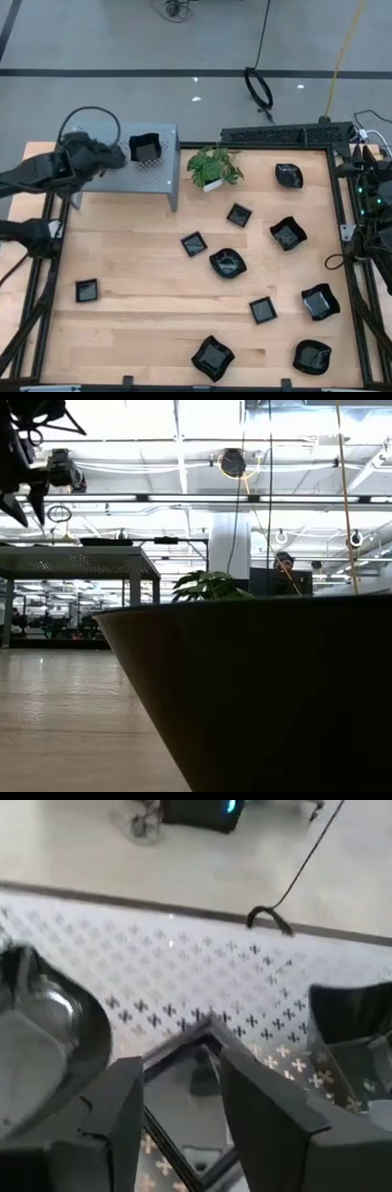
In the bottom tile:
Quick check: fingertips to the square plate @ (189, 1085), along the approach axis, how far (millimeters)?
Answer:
~47 mm.
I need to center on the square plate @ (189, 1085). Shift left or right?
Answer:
Right.
